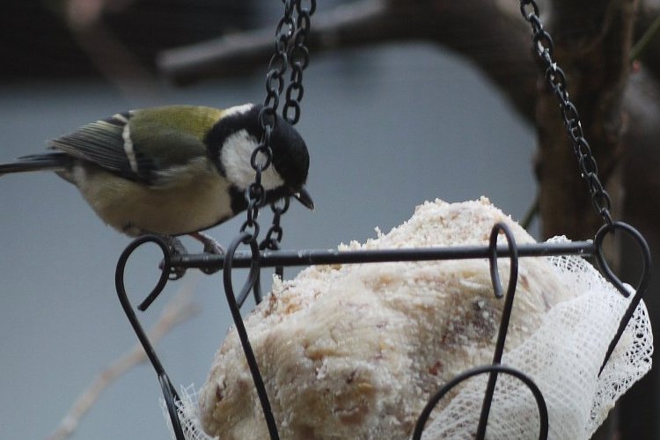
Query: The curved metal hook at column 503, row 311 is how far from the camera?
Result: around 52.8 cm
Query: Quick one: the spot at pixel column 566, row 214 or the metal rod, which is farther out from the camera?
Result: the spot at pixel column 566, row 214
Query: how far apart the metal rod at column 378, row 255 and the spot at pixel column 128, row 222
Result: around 28.0 cm
